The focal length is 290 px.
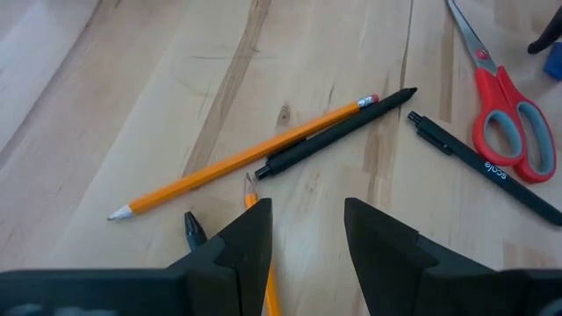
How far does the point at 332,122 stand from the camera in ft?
0.635

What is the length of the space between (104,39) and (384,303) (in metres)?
0.217

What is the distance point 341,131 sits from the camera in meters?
0.190

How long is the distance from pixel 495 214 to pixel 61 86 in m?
0.298

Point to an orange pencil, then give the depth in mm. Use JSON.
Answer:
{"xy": [237, 158], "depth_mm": 171}

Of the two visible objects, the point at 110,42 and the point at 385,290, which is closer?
the point at 385,290

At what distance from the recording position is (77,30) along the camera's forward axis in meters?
0.184

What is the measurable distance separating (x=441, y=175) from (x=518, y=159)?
0.196 ft

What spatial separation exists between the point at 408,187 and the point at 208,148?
0.135 metres

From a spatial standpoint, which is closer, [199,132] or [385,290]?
[385,290]

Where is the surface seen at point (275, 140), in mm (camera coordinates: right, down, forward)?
(-5, -14, 179)

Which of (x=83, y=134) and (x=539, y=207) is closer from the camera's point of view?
(x=83, y=134)

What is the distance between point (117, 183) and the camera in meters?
0.156

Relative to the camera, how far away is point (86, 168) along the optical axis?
0.511 ft

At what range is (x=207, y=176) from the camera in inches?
6.42

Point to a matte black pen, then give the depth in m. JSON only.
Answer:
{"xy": [338, 132], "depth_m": 0.189}

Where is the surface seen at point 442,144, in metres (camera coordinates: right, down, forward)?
(0.116, -0.013, 0.206)

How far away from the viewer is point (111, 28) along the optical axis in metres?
0.189

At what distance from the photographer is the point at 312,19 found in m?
0.228
